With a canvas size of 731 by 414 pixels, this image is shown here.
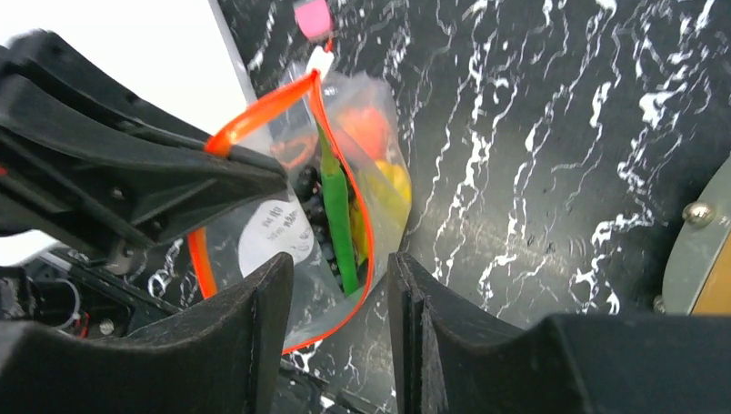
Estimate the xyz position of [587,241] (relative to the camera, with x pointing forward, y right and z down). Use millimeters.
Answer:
(417, 235, 37)

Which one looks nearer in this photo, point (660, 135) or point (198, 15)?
point (198, 15)

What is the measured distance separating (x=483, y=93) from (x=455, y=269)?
0.21m

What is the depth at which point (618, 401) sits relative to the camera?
32 millimetres

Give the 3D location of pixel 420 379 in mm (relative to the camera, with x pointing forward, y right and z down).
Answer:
(104, 15, 46)

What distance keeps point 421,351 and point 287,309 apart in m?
0.06

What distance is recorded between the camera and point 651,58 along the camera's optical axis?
0.44m

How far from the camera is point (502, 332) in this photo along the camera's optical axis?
7.4cm

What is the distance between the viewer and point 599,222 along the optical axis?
1.370ft

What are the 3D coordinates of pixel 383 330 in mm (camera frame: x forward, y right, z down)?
(440, 20, 139)

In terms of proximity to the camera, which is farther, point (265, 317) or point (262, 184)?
point (262, 184)

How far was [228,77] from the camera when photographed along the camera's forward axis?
37.0 cm

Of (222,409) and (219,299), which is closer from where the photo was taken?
(222,409)

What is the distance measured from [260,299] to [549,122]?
43.2 cm

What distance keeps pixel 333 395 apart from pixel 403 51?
0.42 meters

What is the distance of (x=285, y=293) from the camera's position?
140mm

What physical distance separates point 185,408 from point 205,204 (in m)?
0.16

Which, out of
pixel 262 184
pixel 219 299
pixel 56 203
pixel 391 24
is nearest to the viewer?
pixel 219 299

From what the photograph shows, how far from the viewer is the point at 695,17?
1.433ft

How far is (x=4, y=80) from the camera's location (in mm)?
148

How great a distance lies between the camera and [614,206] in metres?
0.42

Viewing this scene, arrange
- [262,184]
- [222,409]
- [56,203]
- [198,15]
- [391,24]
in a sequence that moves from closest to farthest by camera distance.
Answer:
[222,409]
[56,203]
[262,184]
[198,15]
[391,24]

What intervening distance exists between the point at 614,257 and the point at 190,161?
41.5 centimetres
